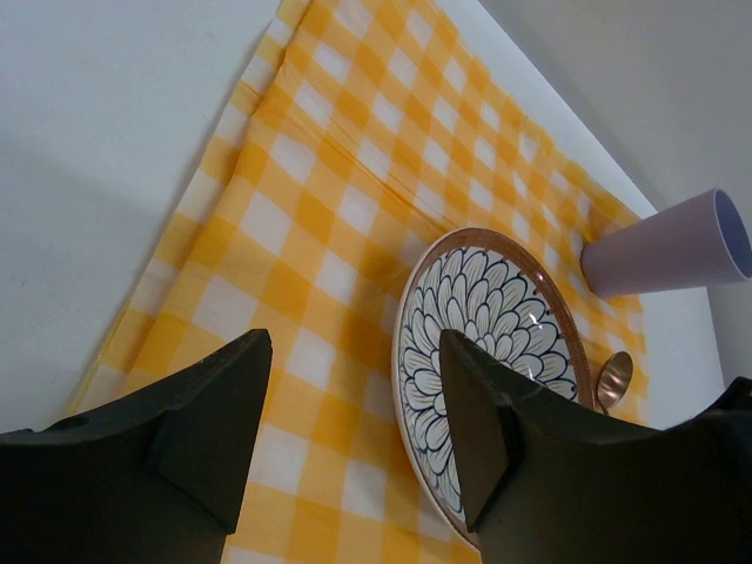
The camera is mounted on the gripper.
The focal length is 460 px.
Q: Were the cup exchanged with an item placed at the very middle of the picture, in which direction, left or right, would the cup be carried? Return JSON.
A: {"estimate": "left"}
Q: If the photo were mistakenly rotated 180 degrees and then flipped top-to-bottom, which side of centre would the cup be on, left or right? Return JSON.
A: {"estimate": "left"}
